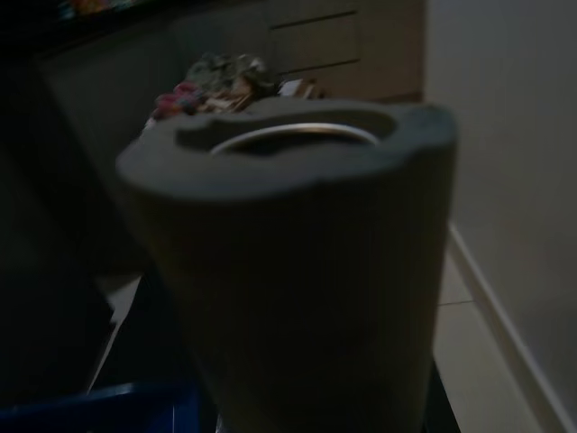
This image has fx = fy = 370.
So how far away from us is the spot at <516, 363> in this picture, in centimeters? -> 73.5
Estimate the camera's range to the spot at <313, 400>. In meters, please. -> 0.077
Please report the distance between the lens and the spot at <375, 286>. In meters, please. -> 0.068
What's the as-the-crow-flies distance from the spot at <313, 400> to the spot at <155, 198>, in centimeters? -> 5.4
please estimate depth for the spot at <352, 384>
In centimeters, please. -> 7.5
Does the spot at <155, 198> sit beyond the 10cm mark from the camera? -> No
